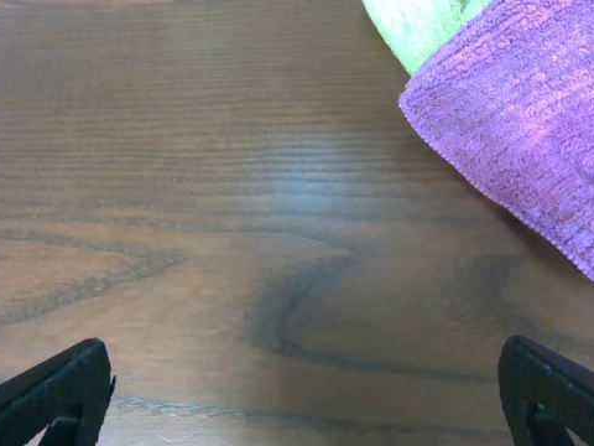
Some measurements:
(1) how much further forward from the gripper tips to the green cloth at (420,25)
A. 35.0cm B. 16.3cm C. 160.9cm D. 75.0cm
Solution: B.
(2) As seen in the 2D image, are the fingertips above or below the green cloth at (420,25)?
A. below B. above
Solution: A.
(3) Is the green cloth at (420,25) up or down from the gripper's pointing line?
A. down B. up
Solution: B.
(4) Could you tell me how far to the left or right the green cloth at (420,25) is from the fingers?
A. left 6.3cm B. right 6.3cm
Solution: B.
